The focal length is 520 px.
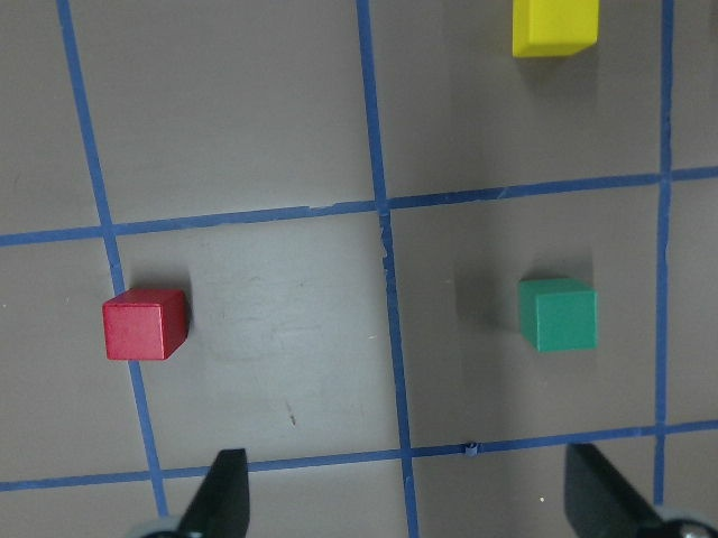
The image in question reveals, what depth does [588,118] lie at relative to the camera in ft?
1.330

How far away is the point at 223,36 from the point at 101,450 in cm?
37.4

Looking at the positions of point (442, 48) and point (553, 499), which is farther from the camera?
point (553, 499)

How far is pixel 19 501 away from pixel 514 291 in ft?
1.616

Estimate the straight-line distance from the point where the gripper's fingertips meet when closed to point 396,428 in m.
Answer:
0.319

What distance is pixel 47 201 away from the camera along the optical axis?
41.7 centimetres

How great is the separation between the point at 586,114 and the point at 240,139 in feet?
0.889

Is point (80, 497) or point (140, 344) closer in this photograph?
point (140, 344)

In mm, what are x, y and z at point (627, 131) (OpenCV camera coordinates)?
(208, -108, 408)

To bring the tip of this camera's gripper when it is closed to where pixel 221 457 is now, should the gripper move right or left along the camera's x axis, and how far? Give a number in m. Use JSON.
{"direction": "left", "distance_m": 0.050}

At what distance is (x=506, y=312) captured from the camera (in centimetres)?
44.3

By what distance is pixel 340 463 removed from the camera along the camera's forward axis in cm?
47.5

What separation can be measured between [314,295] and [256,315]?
53mm

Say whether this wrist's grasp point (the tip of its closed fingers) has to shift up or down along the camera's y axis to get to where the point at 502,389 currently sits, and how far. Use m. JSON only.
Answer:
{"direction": "down", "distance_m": 0.049}

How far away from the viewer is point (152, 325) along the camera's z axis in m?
0.399

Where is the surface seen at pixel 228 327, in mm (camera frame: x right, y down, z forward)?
(-116, 51, 444)

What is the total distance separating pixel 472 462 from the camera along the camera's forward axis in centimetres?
47.6

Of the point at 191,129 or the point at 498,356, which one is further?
the point at 498,356

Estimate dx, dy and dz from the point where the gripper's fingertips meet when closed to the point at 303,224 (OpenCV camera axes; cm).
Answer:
(-6.1, -9.4, 26.3)

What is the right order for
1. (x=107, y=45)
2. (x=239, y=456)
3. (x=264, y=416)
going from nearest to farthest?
(x=239, y=456) < (x=107, y=45) < (x=264, y=416)

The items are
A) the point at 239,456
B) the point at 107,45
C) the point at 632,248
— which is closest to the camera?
the point at 239,456

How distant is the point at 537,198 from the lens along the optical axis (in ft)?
1.377

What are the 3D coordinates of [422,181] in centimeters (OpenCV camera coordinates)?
(4.7, -7.0, 41.6)

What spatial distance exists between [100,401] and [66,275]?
117 mm

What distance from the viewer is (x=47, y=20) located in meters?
0.385

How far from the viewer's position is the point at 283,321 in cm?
44.3

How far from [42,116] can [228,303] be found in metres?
0.204
